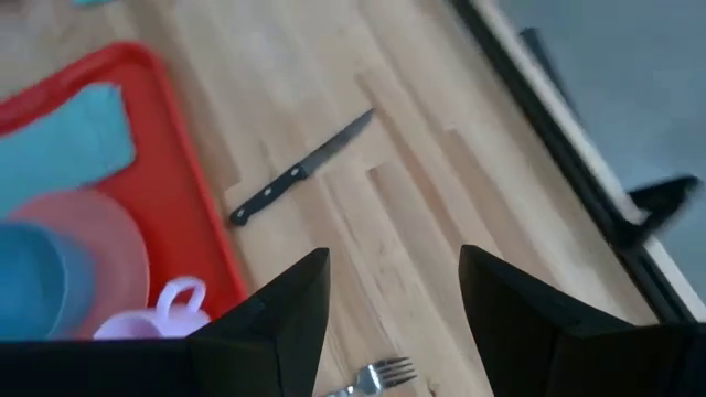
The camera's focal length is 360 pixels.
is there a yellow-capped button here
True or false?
False
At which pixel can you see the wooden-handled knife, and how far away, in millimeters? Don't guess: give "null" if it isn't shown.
null
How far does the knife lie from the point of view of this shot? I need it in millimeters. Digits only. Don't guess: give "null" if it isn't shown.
415
